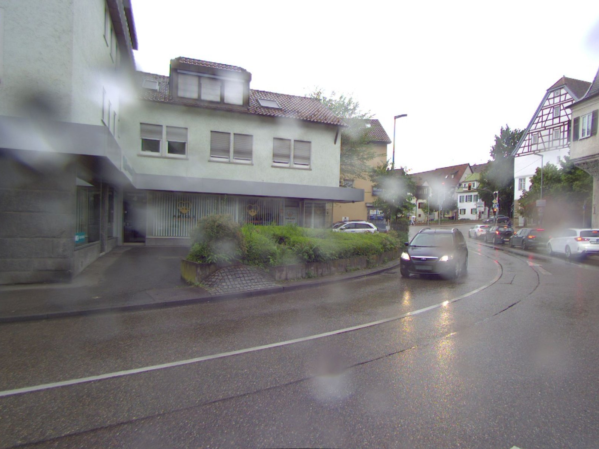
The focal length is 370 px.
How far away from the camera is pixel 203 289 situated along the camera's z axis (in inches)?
352

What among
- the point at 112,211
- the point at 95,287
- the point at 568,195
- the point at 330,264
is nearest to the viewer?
the point at 95,287

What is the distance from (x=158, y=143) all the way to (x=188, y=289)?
11.1 meters

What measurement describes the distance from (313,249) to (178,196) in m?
9.81

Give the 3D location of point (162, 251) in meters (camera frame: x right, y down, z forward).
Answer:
(-5.40, 1.01, 14.57)

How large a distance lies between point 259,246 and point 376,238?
261 inches

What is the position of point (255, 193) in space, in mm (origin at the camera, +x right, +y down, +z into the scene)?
(-2338, -1559, 19416)

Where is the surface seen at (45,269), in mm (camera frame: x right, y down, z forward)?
(-5896, 1011, 8645)

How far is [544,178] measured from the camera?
4104 centimetres

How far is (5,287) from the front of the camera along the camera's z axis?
8105 millimetres

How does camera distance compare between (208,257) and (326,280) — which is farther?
(326,280)

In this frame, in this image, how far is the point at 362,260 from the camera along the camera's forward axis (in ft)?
44.8

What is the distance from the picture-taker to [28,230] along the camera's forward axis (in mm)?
8515

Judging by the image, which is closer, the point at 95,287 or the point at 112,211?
the point at 95,287

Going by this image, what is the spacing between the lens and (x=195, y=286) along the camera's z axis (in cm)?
890

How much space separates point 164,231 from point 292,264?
9.88 meters

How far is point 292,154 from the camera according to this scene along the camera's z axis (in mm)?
20162

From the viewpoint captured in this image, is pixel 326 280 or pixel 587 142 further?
pixel 587 142

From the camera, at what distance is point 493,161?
7366 centimetres

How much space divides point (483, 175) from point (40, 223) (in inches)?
3161

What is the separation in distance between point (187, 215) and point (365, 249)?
9383mm

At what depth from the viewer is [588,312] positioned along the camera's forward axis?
643cm

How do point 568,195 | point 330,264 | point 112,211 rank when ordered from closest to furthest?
point 330,264, point 112,211, point 568,195
